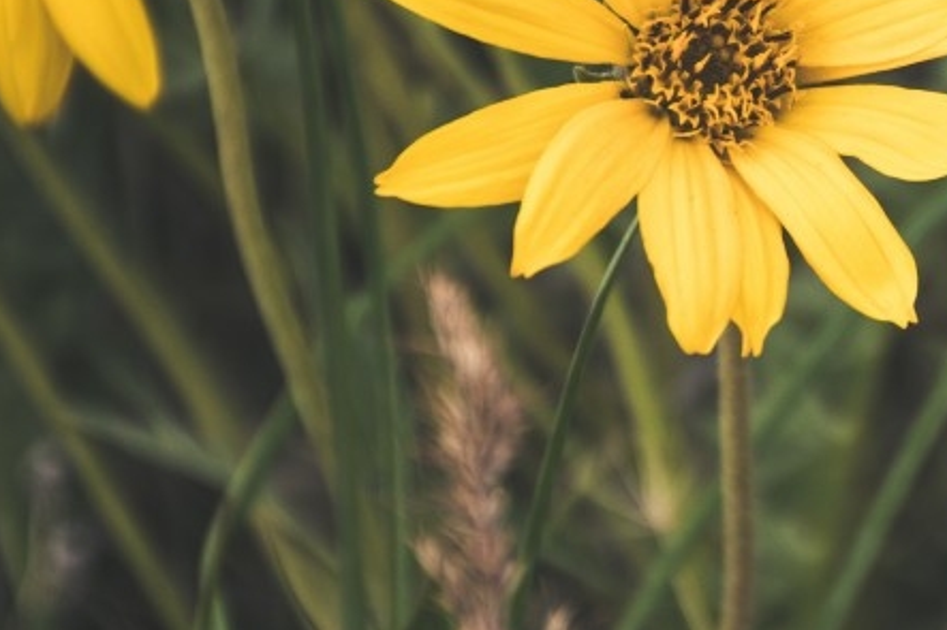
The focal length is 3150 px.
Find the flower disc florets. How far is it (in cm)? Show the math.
Pixel: (715, 65)
Edges: (633, 50), (796, 80)
Span in pixels = √((796 - 633)² + (80 - 50)²) = 166 px
Physical span ≈ 1.8 cm
Distance from the camera = focal length · physical span / span in pixels = 3150 · 1.8 / 166 = 34.2 cm
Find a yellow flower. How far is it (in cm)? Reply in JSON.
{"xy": [712, 63], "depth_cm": 34.4}
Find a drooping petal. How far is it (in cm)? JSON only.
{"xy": [497, 1], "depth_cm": 32.8}
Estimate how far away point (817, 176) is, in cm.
33.4
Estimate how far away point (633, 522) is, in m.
0.465
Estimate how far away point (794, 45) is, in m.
0.350
